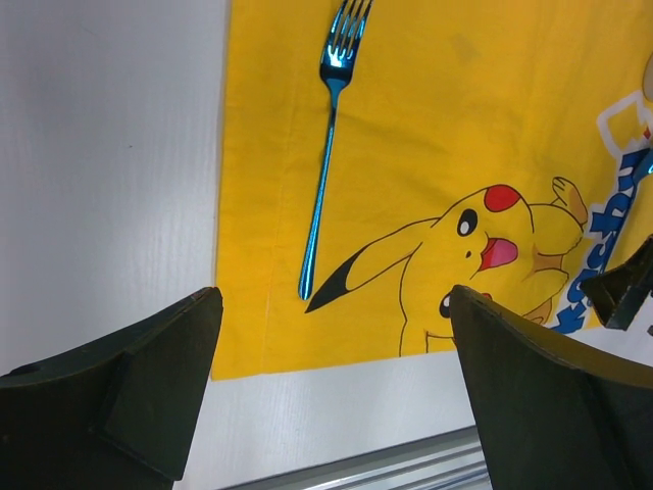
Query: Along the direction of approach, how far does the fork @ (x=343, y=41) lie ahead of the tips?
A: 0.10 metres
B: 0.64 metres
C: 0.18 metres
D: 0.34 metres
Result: C
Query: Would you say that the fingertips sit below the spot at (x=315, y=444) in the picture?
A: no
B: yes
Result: A
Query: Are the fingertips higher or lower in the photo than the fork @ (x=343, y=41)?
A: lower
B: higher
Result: A
